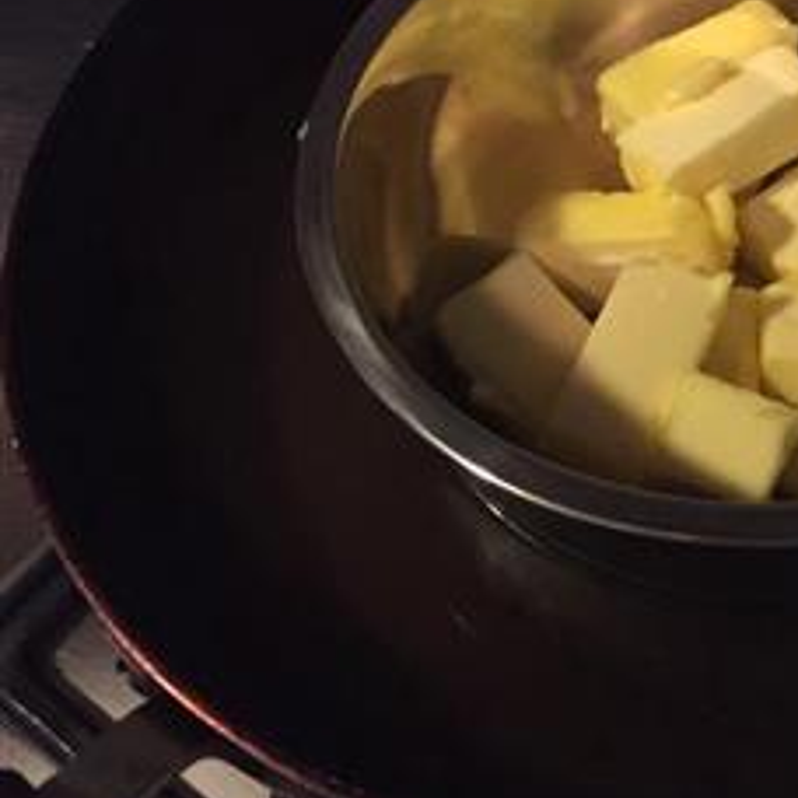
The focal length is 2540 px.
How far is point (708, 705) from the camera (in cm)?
46.1
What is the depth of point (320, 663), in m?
0.47
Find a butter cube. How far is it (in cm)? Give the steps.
Position in the image: (635, 369)
Edge pixels: (579, 463), (687, 271)
Apparent span = sqrt((687 - 579)^2 + (463 - 271)^2) = 220 px
Physical span ≈ 4.3 cm
Distance from the camera = focal length * physical span / apparent span = 2540 * 4.3 / 220 = 49.6 cm
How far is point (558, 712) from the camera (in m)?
0.46
